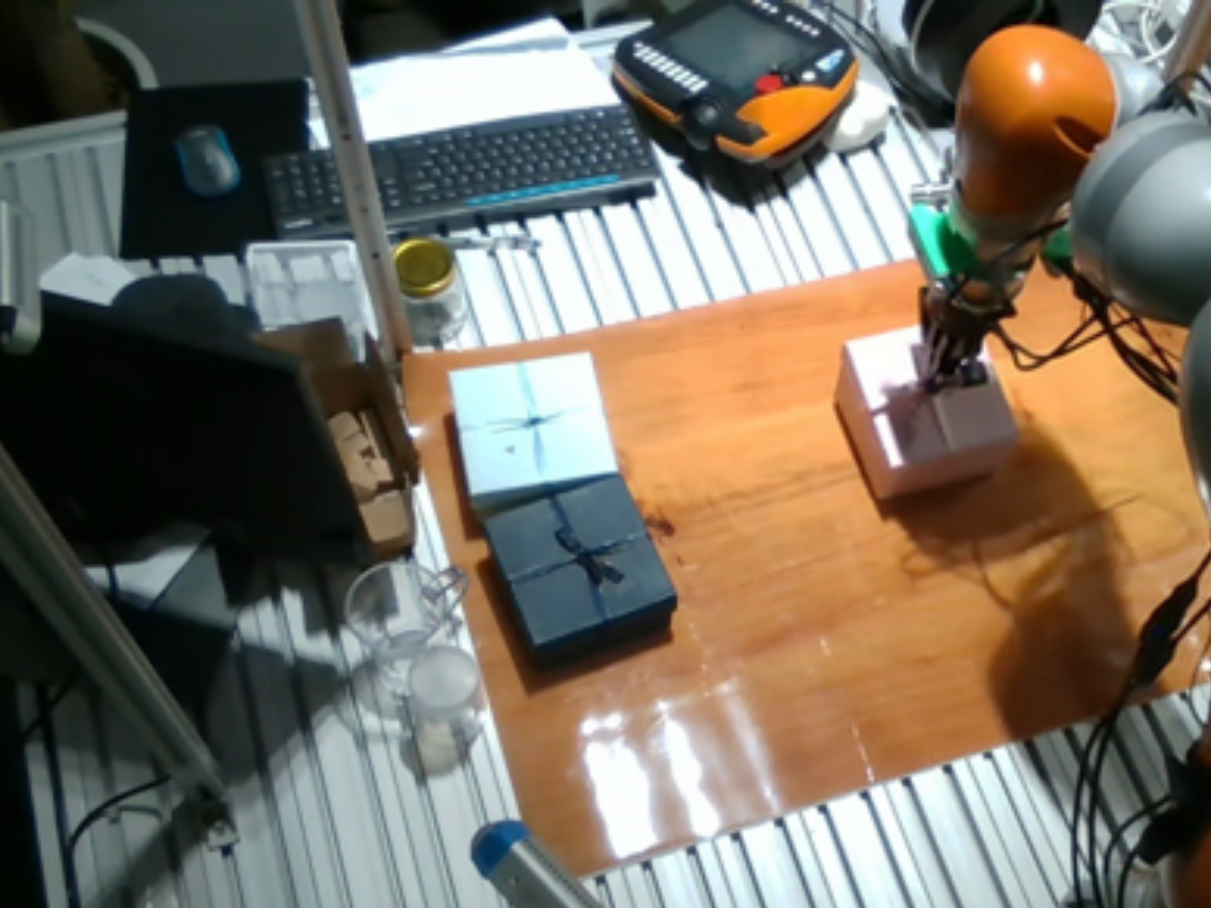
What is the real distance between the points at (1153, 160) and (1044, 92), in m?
0.15
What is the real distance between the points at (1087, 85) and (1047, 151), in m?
0.06
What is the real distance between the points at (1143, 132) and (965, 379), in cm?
41.3
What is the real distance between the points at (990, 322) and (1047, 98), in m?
0.29
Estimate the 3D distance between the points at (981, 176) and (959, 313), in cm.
19.0
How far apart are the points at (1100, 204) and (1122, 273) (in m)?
0.05
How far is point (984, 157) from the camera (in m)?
1.15
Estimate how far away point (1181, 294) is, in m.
0.98
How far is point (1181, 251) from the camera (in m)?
0.96
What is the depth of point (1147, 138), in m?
0.99
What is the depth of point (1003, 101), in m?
1.10
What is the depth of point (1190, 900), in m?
0.97
